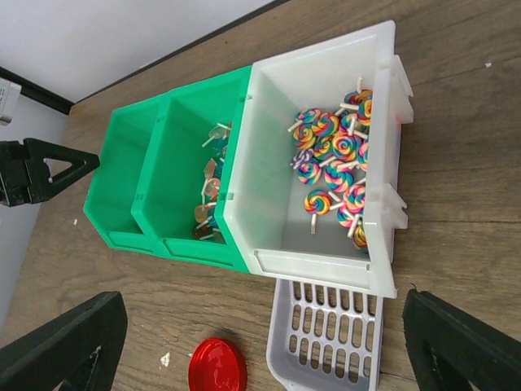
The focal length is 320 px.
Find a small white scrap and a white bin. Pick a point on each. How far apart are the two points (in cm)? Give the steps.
Small white scrap: at (165, 360), depth ≈ 35.2 cm
White bin: at (266, 217), depth ≈ 28.2 cm
Offset across the image ≈ 19.8 cm
Depth offset = 35.2 − 28.2 = 7.0 cm
Straight-line distance = √(offset across the image² + depth offset²) = √(19.8² + 7.0²) = 21.0 cm
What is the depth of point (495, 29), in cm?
24.8
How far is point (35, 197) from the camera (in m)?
0.328
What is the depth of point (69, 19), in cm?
52.0
